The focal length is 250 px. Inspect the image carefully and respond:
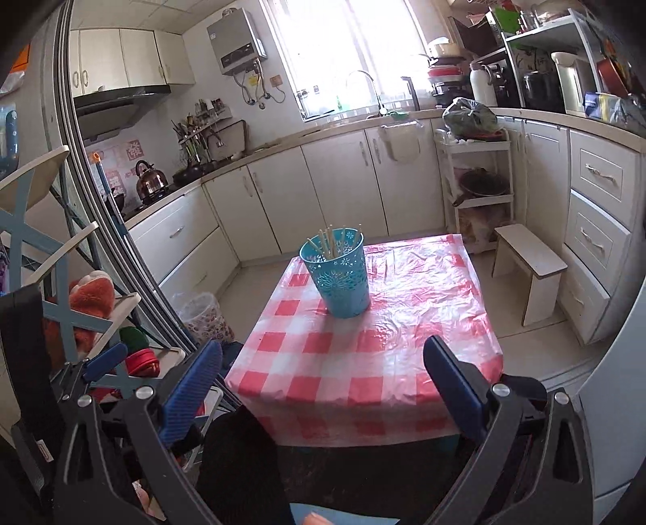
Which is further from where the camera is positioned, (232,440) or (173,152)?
(173,152)

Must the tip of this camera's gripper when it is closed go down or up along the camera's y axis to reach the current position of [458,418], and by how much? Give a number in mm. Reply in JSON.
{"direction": "down", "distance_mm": 22}

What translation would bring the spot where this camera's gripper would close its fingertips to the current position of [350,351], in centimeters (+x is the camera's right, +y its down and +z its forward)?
(5.0, 11.7, 32.2)

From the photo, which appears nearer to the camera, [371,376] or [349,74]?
[371,376]

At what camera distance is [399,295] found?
0.543 metres

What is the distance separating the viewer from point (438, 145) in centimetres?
107.2

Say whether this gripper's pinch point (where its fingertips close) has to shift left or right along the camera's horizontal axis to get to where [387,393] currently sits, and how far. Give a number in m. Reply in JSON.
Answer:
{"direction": "right", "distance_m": 0.100}

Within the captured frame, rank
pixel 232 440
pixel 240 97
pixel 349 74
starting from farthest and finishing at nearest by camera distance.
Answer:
pixel 240 97
pixel 349 74
pixel 232 440

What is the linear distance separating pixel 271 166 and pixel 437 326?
4.320 ft

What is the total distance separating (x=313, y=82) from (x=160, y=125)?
140.7 cm

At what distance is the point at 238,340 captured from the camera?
123.7 centimetres

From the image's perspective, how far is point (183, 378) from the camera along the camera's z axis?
80 mm

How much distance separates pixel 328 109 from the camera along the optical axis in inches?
63.85

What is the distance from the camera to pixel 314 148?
4.215ft

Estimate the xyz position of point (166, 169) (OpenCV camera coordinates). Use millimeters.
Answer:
(-1372, -885, 1736)

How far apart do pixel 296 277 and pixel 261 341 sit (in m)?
0.241

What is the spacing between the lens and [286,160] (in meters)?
1.354

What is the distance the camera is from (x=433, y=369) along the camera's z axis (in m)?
0.102

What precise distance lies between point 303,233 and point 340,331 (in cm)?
118.8

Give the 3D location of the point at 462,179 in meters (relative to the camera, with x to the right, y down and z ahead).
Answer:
(0.751, -0.492, 1.119)

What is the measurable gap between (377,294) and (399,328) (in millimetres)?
122

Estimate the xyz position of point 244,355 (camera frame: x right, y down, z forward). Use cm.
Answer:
(-17.4, 18.8, 50.9)

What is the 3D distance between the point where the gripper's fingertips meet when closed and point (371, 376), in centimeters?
30.7

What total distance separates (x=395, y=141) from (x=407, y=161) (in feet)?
0.652

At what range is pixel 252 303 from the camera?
1484 mm

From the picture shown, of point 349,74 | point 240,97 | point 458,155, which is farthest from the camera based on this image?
point 240,97

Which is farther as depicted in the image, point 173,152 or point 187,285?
point 173,152
